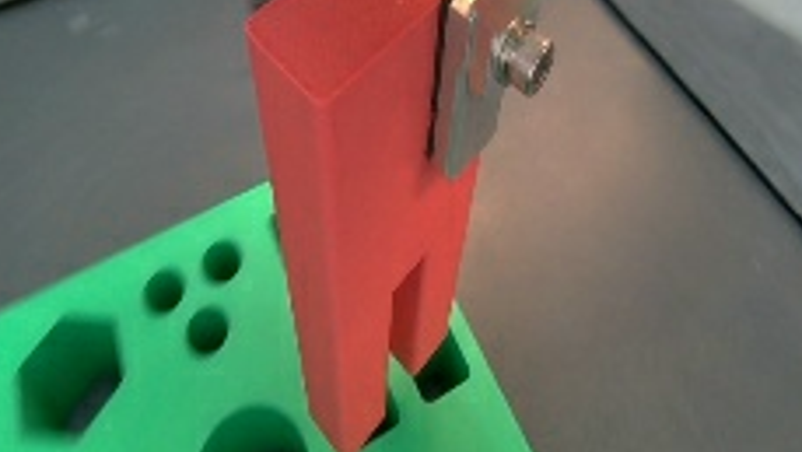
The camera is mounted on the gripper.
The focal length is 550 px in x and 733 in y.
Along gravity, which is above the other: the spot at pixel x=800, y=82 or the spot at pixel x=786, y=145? Of the spot at pixel x=800, y=82 and the spot at pixel x=786, y=145, the spot at pixel x=800, y=82 is higher.
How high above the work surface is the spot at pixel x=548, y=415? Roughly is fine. Measured up from the work surface, the spot at pixel x=548, y=415 is at 0 inches.
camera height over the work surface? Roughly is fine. The lens's height over the work surface is 12 inches.
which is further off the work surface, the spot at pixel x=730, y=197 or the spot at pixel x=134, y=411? The one that's higher is the spot at pixel x=134, y=411.
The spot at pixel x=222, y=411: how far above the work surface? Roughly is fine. The spot at pixel x=222, y=411 is 2 inches above the work surface.
